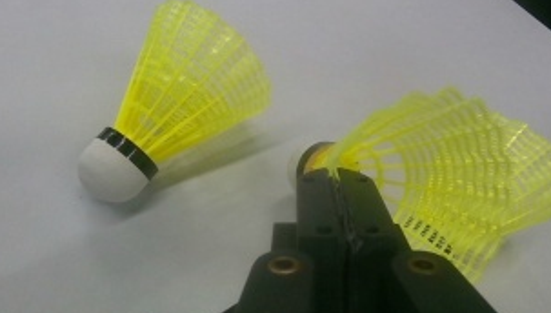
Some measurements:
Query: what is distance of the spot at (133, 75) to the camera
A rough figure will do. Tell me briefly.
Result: Its depth is about 16 cm.
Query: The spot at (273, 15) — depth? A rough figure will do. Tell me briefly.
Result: Approximately 27 cm.
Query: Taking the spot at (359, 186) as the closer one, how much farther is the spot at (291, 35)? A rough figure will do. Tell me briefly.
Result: Looks like 17 cm.
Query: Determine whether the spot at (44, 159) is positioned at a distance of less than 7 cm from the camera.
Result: No.
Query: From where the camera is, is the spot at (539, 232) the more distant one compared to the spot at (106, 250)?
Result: Yes.
